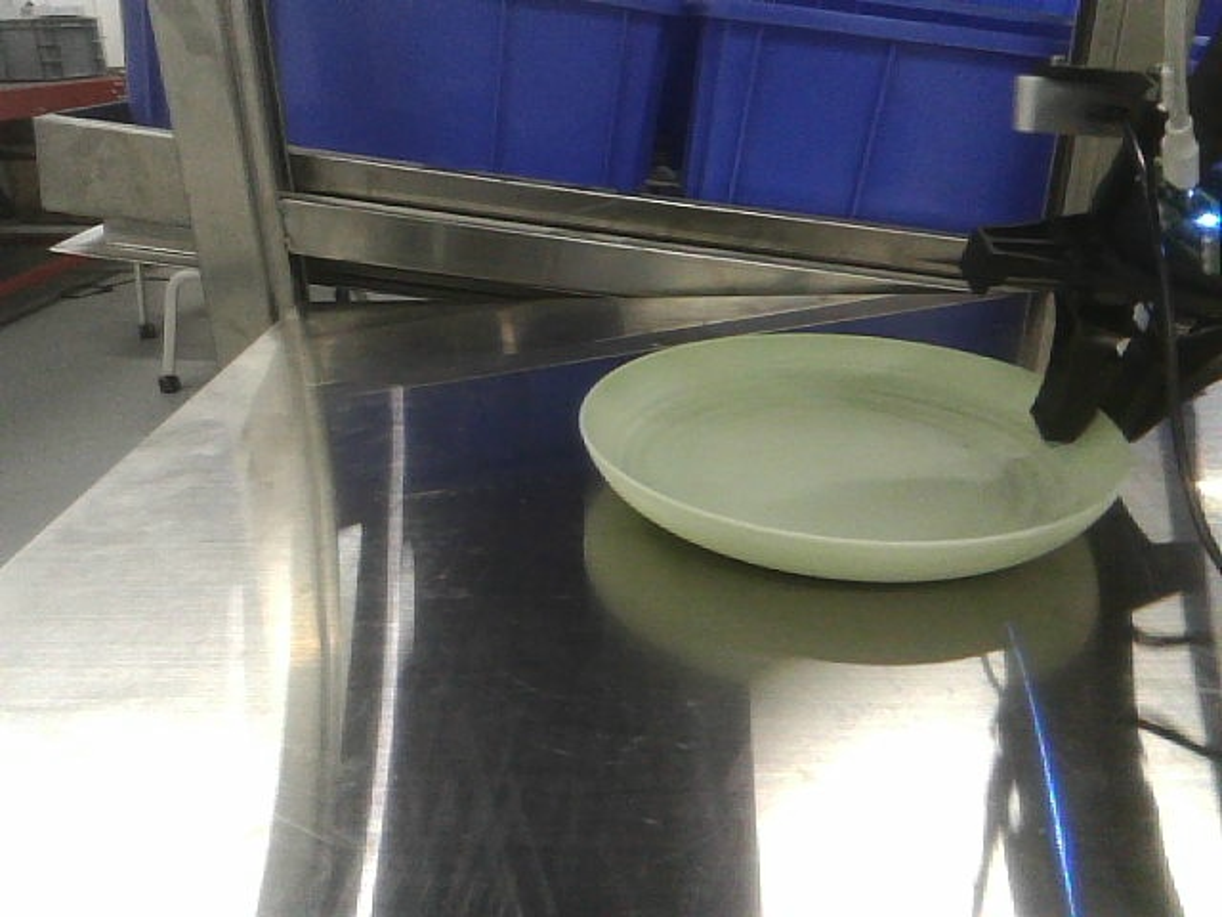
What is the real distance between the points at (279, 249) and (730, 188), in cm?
35.0
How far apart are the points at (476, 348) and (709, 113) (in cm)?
26.4
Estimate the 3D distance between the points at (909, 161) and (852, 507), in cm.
46.8
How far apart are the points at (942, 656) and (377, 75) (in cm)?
69.2
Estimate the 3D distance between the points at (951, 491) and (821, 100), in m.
0.45
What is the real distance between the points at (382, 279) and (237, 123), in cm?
16.2
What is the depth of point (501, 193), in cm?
72.2
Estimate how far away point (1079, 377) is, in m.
0.38
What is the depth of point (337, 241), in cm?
69.3
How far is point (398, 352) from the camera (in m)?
0.73
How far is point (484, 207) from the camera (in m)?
0.72
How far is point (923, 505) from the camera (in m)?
0.38
